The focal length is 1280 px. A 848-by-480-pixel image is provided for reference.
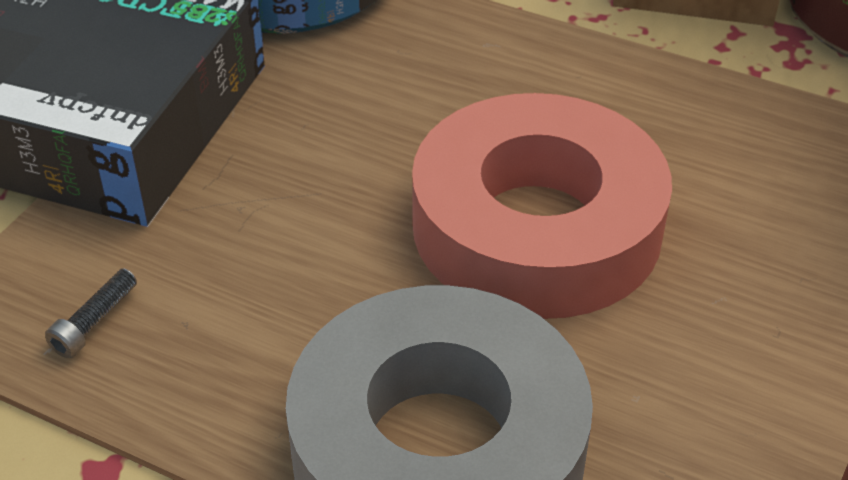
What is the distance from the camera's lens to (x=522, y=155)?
351mm

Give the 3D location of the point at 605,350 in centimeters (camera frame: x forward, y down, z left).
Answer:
(31.7, 2.7, -4.5)

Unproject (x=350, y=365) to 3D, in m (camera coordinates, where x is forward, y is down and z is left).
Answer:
(0.289, 0.028, 0.017)

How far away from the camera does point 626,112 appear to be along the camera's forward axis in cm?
38.3

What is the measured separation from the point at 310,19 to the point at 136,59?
0.068 meters

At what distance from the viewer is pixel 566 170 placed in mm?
352

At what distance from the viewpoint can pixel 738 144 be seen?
373 millimetres

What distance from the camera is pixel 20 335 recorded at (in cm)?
32.0

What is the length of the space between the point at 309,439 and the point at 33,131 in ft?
0.401

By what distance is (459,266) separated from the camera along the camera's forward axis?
0.322 metres

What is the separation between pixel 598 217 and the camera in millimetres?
323

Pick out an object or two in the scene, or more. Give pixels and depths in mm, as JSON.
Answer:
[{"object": "bolt", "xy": [88, 315], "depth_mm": 316}]

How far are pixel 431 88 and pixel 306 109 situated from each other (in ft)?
0.128

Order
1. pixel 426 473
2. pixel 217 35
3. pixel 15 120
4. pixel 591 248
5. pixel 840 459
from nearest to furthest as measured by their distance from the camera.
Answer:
pixel 426 473 < pixel 840 459 < pixel 591 248 < pixel 15 120 < pixel 217 35

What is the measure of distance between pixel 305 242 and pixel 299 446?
83 millimetres

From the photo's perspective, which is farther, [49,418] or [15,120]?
[15,120]

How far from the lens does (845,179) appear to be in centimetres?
36.2

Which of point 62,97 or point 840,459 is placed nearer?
point 840,459
